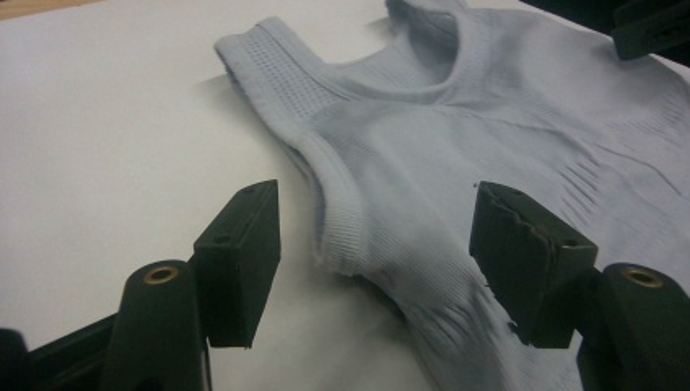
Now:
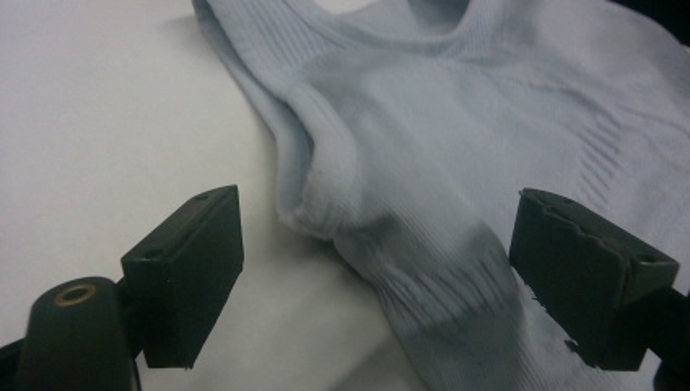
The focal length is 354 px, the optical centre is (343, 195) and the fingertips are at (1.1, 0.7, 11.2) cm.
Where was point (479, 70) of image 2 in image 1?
[470, 114]
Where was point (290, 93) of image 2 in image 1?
[301, 142]
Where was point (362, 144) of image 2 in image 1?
[366, 190]
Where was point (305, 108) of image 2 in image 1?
[314, 156]
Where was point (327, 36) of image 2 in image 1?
[334, 91]
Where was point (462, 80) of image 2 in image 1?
[456, 124]
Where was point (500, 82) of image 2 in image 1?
[490, 124]
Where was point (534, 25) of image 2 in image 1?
[519, 69]
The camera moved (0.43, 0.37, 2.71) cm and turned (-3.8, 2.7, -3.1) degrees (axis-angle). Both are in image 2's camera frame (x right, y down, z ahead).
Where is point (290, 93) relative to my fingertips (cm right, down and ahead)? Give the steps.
Same point in image 1: (301, 142)
Lens distortion: small
Corrected for the turn = (301, 142) rotated by (3.8, -2.7, 3.1) degrees = (287, 115)
Disparity in y = 115 − 93 = 22 px
Pixels from centre = 115 − 195 = -80 px
Depth = (focal length × move down − pixels from centre × move ahead) / disparity = (354 × 0.37 − (-80) × 2.71) / 22 = (130.98 − (-216.8)) / 22 = 347.78 / 22 = 15.8 cm
Right of the camera = (x − centre x) × depth / focal length = (290 − 343) × 15.8 / 354 = -2.4 cm
Down from the camera = (y − centre y) × depth / focal length = (93 − 195) × 15.8 / 354 = -4.6 cm
Offset = (right, down, depth) − fingertips = (-2.4, -4.6, 15.8) − (1.1, 0.7, 11.2) = (-3.5, -5.3, 4.6) cm
If I closed now, would that point be between the fingertips? no
